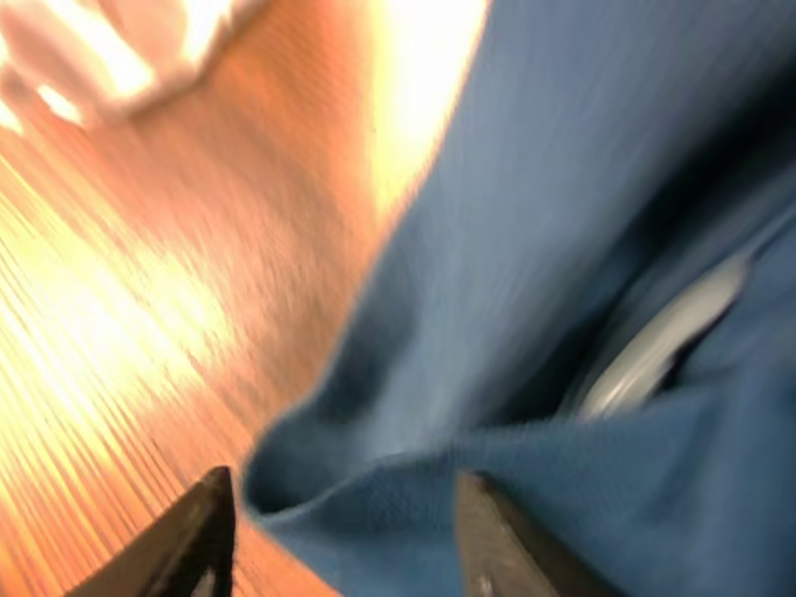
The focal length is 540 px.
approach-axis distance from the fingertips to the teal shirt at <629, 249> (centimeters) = 5.5
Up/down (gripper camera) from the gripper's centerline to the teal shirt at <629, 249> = up
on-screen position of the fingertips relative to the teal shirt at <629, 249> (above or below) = below
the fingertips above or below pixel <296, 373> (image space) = below
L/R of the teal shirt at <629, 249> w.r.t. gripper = right
